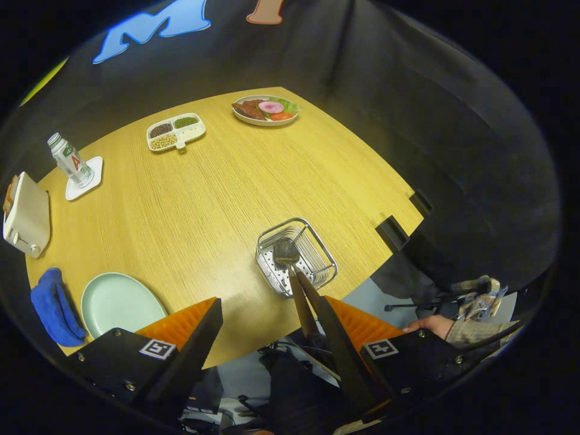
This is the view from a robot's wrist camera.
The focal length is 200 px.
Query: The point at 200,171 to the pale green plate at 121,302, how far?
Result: 34.9 cm
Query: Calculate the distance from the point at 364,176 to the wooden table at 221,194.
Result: 35.5 cm
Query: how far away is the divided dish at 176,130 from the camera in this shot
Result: 42.2 cm
